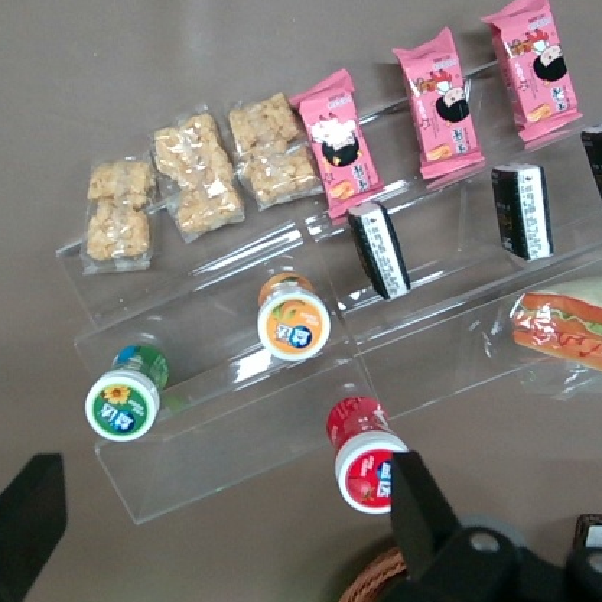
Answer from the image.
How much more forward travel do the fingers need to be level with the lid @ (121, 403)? 26.9 cm
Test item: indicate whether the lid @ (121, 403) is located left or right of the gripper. Left
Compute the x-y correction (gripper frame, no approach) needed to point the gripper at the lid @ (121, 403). Left: 10.5 cm, down: 8.9 cm
